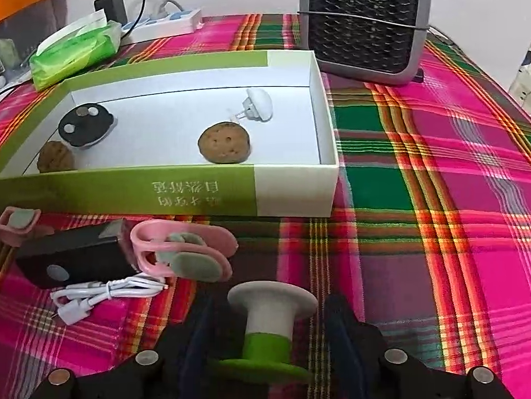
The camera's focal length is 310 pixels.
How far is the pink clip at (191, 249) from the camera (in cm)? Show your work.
Actual size: about 4.5 cm
Opposite edges: (132, 244), (232, 254)
Apparent size = sqrt((232 - 132)^2 + (254 - 244)^2) = 100 px
Distance from the camera = focal length * actual size / apparent size = 310 * 4.5 / 100 = 13.9 cm
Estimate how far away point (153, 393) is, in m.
0.066
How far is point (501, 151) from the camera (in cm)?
19.6
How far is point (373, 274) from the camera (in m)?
0.135
